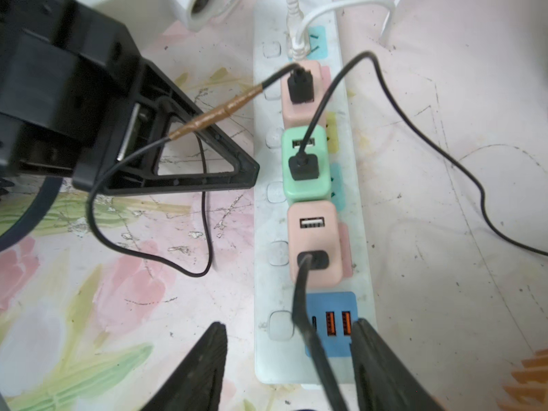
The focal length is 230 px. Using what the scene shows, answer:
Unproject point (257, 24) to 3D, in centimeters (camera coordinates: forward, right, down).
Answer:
(23.3, -1.6, -17.0)

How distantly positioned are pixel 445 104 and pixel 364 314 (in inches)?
7.30

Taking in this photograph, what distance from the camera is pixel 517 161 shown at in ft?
0.58

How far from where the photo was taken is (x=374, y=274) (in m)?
0.17

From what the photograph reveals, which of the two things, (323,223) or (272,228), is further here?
(272,228)

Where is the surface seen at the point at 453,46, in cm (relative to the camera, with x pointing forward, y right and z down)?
(21.1, 17.3, -14.3)

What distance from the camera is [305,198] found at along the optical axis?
136 mm

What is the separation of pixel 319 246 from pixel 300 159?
46 millimetres

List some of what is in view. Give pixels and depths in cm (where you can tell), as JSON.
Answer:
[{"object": "white plug", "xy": [297, 50]}, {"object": "power strip", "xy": [278, 359], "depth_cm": 14.3}]

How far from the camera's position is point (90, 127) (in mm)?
108

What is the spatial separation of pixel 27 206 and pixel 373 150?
331mm

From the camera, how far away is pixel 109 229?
21.9 cm

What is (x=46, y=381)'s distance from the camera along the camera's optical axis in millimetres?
192

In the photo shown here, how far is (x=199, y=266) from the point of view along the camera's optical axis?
0.20 metres

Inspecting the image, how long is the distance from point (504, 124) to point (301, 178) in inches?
7.62

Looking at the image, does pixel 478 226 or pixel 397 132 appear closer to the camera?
pixel 478 226

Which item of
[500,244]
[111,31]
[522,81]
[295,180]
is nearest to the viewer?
[111,31]

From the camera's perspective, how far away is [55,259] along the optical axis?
0.22 meters
